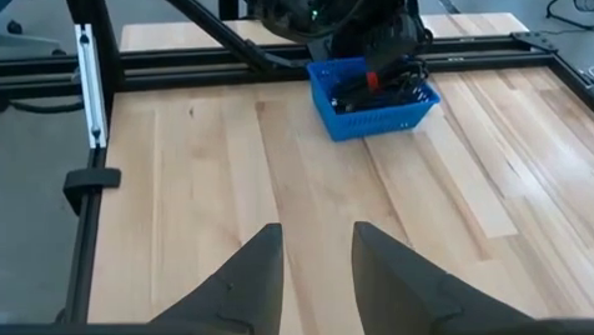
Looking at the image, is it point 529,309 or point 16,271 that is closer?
point 529,309

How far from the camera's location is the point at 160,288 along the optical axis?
0.389 metres

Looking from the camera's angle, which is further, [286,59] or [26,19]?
[26,19]

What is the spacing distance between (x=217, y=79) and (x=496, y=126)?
16.28 inches

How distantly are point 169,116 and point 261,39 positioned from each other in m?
0.241

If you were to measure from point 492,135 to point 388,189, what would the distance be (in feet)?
0.655

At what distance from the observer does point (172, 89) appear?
0.589 meters

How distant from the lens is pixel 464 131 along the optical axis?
58.4 centimetres

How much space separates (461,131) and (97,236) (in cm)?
48.9

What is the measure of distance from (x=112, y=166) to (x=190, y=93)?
0.164 metres

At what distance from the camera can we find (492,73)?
690mm

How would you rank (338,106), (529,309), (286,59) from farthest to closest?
(286,59), (338,106), (529,309)

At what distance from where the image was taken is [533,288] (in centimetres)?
42.9

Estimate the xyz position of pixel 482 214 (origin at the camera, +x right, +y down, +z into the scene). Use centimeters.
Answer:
(22.0, 5.6, 48.8)

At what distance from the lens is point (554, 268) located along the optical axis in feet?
1.469

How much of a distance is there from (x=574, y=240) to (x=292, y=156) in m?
0.345

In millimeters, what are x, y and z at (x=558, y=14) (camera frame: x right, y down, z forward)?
(1751, -1025, 2764)

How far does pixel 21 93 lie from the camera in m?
0.540

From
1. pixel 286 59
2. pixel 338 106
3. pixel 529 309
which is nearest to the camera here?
pixel 529 309

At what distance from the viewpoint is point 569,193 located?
52.5 cm

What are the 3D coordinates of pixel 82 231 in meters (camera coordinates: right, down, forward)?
(-0.228, 0.068, 0.421)

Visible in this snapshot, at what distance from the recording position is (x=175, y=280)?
39.6 cm

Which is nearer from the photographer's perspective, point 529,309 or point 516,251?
point 529,309
